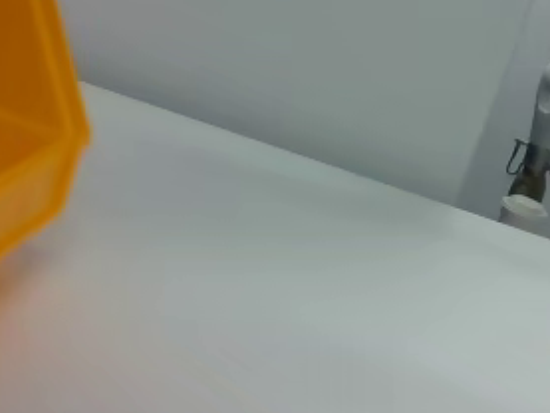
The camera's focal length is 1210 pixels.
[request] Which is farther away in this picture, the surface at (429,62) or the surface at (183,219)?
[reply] The surface at (429,62) sits farther back.
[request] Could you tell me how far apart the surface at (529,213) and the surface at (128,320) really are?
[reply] Around 189.4 centimeters, point to point.
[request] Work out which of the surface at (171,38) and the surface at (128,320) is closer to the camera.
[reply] Looks like the surface at (128,320).
